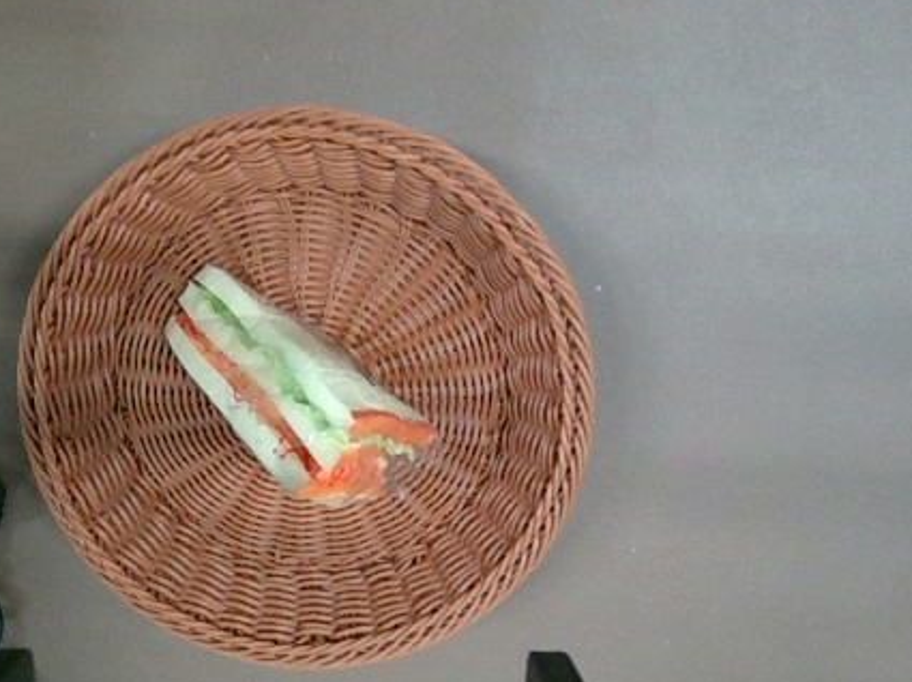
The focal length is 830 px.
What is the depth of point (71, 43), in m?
0.437
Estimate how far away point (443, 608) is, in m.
0.448
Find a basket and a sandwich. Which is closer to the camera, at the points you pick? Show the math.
Basket: at (355, 219), depth ≈ 43.8 cm
Sandwich: at (322, 427), depth ≈ 35.0 cm
Comparison: 35.0 < 43.8
Closer to the camera: sandwich
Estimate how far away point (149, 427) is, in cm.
47.4
